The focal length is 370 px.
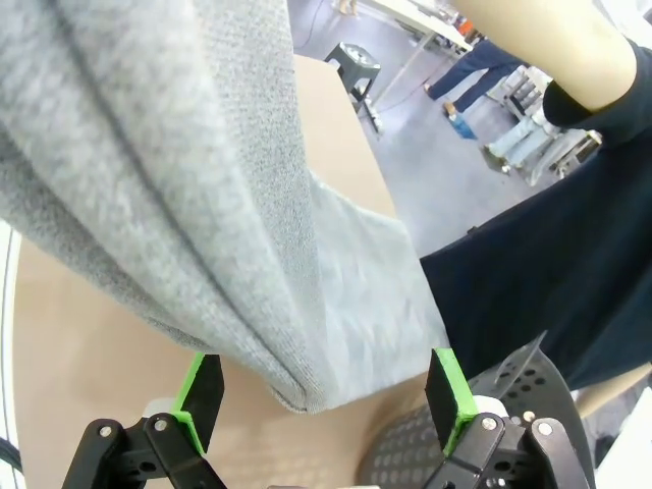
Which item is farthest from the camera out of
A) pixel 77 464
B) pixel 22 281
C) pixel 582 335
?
pixel 582 335

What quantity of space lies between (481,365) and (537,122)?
3.032 meters

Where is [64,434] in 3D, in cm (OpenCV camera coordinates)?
(-25.8, 17.8, 26.7)

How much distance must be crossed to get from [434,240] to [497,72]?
1.774 metres

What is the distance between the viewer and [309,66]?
0.786 metres

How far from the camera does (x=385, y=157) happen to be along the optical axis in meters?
2.311

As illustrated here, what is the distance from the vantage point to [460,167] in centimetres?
275.8

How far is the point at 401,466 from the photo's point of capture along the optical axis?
1.039 ft

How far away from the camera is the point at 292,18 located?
9.032 ft

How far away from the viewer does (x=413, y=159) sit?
8.057 ft

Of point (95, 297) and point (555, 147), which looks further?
point (555, 147)

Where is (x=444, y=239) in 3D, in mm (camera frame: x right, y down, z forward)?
(717, -81, 2177)

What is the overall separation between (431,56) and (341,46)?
2502 mm

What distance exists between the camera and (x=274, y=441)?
1.212 ft

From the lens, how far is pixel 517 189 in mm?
3137

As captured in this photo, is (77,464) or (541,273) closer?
(77,464)

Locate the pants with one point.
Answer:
(153,153)

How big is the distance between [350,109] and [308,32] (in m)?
2.479
